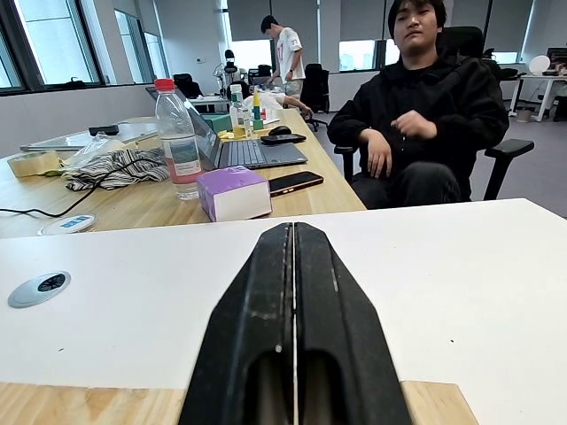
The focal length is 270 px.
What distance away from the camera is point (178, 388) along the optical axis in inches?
8.06

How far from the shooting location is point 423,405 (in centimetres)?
17.6

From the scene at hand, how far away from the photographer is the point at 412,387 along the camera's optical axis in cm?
18.8

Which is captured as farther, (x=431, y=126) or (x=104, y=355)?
(x=431, y=126)

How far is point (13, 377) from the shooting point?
0.22m

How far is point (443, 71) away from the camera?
3.007ft

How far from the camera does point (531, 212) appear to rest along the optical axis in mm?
438

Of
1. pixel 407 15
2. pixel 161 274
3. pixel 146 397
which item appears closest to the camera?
pixel 146 397

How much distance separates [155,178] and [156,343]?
55.7 cm

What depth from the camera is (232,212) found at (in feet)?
1.47

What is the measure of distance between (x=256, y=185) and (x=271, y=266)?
1.311ft

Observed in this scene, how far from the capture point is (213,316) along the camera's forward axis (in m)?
0.06

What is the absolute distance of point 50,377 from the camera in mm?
216

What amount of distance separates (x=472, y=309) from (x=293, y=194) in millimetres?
388

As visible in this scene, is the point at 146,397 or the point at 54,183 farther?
the point at 54,183

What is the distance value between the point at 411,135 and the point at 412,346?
81.0 centimetres

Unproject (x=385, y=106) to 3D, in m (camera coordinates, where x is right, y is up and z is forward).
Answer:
(0.346, 0.411, 0.973)

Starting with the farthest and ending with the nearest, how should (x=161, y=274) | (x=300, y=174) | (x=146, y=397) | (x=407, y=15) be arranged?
(x=407, y=15) > (x=300, y=174) > (x=161, y=274) > (x=146, y=397)

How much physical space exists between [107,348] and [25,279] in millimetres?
196

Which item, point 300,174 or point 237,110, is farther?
point 237,110

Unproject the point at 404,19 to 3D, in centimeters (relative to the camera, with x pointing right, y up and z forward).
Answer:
(38.5, 67.6, 90.4)

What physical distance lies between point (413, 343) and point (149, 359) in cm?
22.7

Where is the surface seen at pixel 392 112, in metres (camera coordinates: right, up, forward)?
(0.364, 0.388, 0.963)
